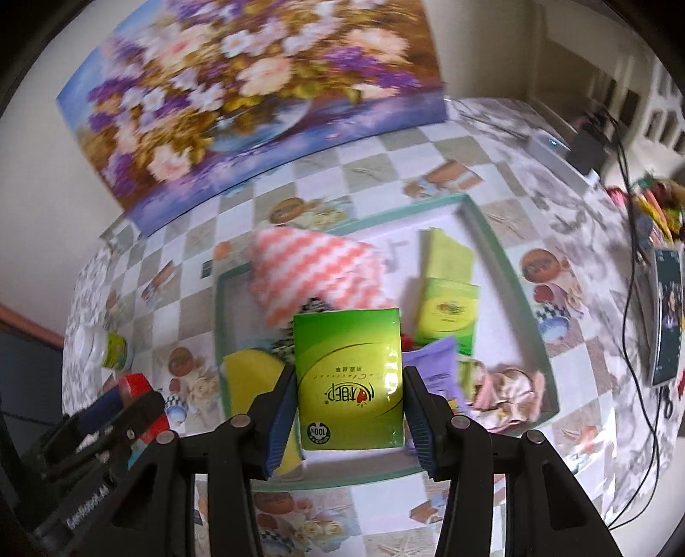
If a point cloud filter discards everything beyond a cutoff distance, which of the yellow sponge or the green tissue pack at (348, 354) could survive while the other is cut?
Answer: the green tissue pack
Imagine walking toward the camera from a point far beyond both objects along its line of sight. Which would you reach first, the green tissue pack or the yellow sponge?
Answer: the yellow sponge
